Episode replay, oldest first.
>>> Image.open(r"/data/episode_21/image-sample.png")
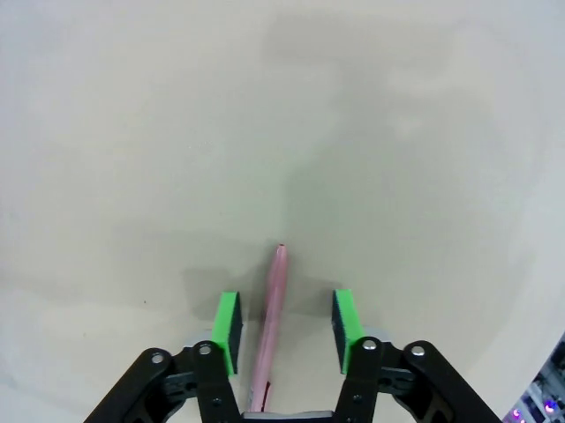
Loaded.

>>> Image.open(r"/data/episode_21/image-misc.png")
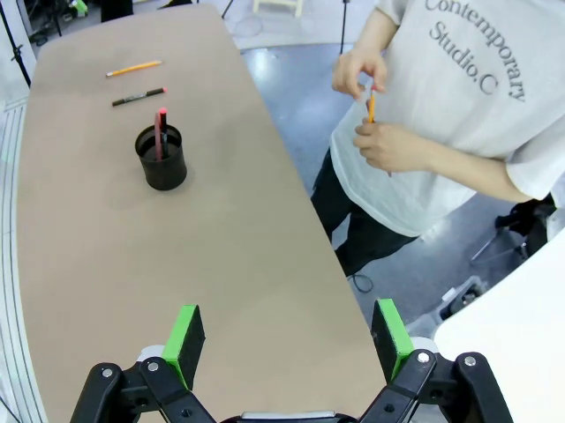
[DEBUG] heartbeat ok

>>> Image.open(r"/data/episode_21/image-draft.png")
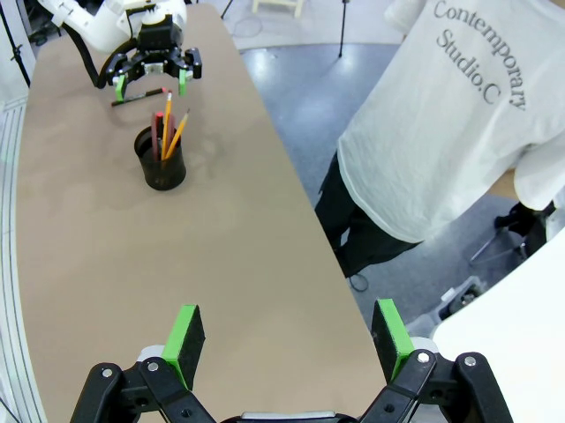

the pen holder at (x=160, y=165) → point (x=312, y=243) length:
0.304 m
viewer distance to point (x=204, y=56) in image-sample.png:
0.114 m
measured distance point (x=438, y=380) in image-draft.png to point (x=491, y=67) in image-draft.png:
0.466 m
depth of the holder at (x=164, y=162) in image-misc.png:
0.509 m
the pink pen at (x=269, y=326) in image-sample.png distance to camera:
0.157 m
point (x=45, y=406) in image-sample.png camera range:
0.202 m
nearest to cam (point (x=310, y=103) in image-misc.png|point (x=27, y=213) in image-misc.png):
point (x=27, y=213) in image-misc.png
